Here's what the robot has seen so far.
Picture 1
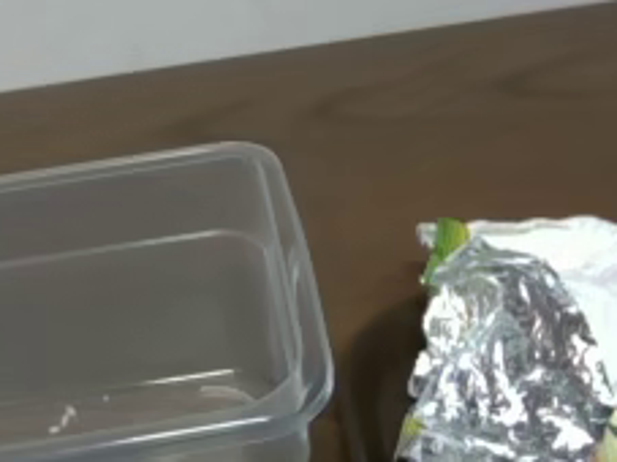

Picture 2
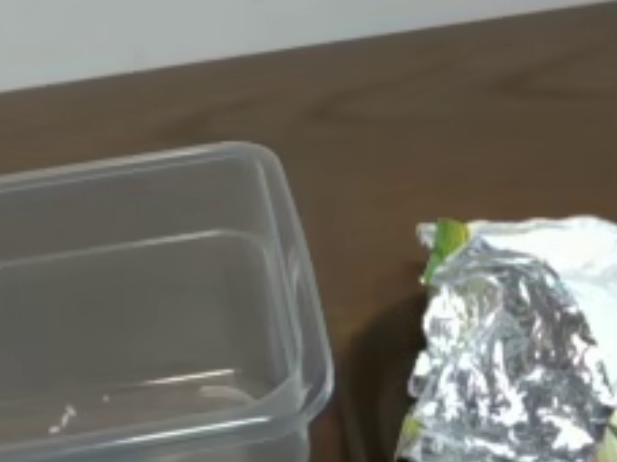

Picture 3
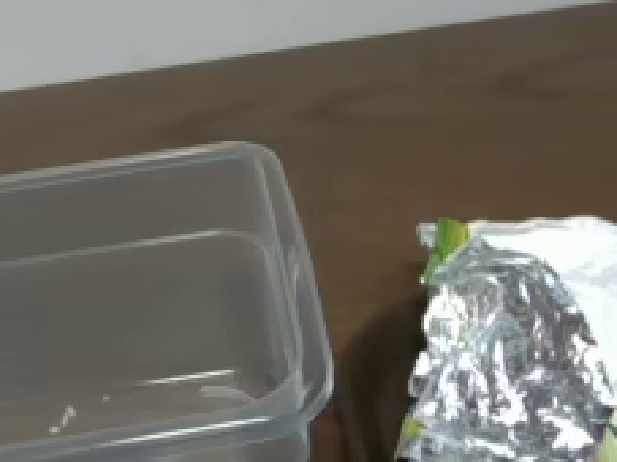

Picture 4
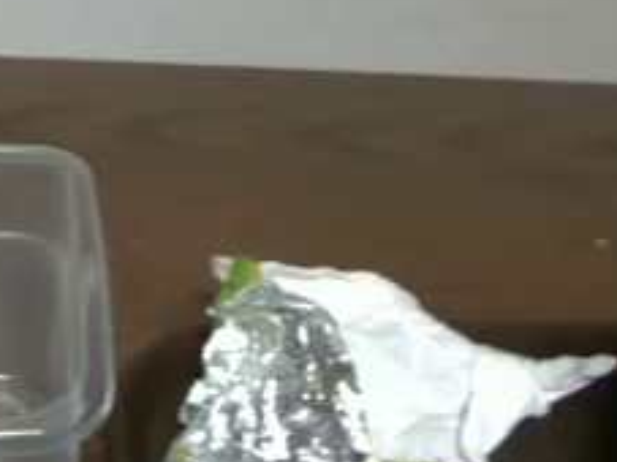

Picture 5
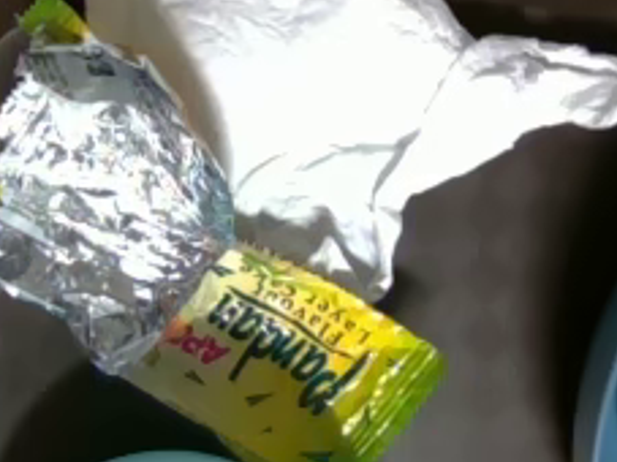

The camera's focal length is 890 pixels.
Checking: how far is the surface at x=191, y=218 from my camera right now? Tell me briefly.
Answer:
8.8 in from the camera.
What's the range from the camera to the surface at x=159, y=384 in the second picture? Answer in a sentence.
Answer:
I'd estimate 13.7 in.
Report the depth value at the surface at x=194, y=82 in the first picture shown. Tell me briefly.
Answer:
22.7 in.
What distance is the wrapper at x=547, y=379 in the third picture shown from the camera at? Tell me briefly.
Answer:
About 11.9 in from the camera.
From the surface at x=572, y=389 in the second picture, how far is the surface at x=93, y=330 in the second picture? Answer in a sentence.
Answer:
The distance is about 6.8 in.
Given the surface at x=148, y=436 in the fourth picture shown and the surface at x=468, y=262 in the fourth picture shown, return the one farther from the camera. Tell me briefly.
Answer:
The surface at x=468, y=262 in the fourth picture shown.
